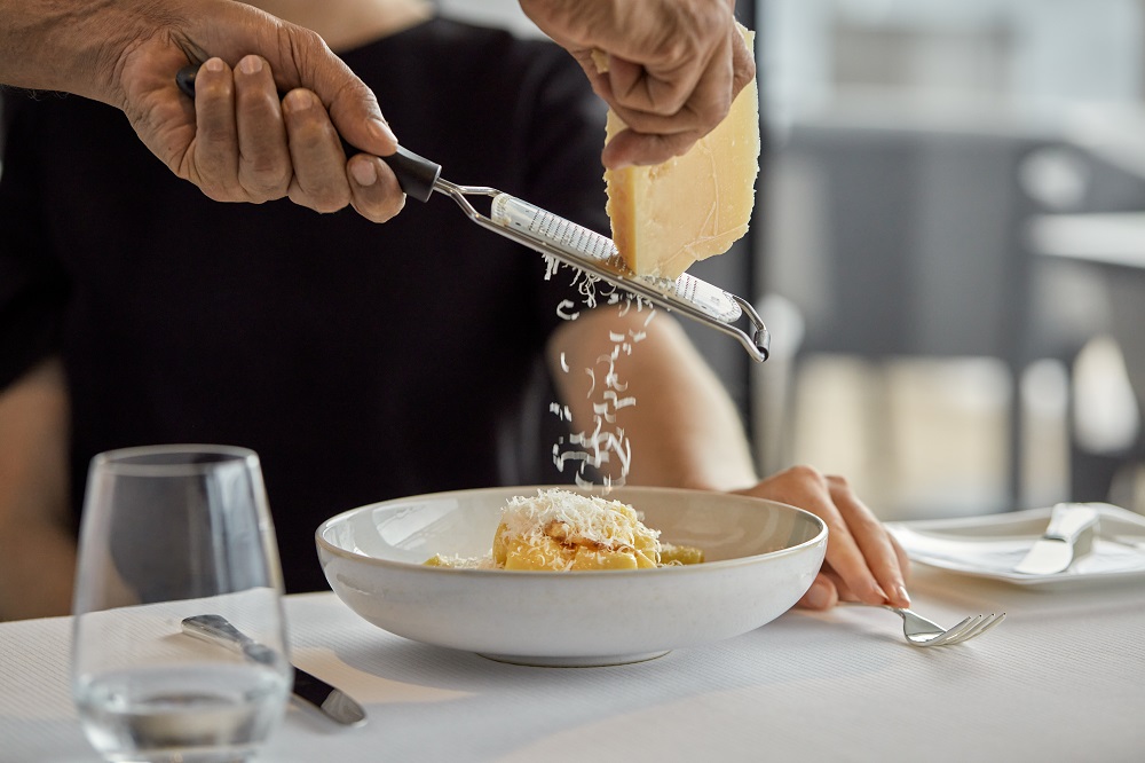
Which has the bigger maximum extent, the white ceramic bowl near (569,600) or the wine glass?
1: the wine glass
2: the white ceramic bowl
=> 2: the white ceramic bowl
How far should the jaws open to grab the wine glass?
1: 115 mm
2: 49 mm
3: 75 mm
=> 3: 75 mm
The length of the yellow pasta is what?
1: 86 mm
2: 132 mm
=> 2: 132 mm
